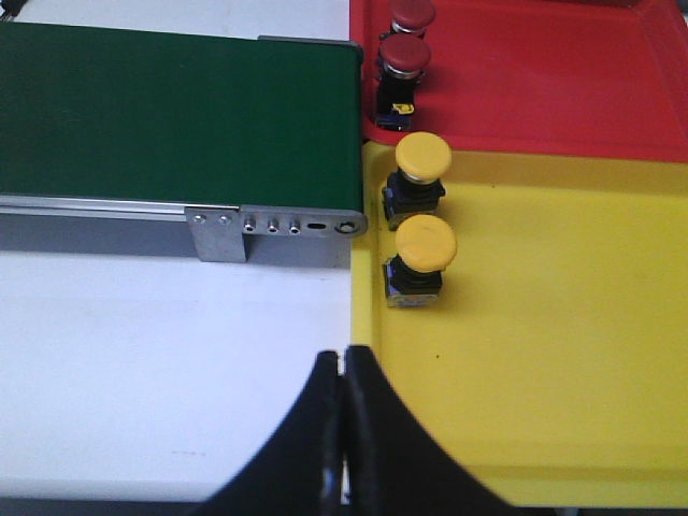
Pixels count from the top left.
[request] Suppose the picture is rotated 270 degrees clockwise. Is the red tray located at (576, 77) then in the top or bottom half?
[reply] Top
[request] Which way should the wrist camera pan, right or left, to push the red tray located at (576, 77) out of the image soonest?
[reply] Left
[request] If this photo were flipped left-to-right, on which side would the yellow tray located at (543, 370) appear, right or left?
[reply] Left
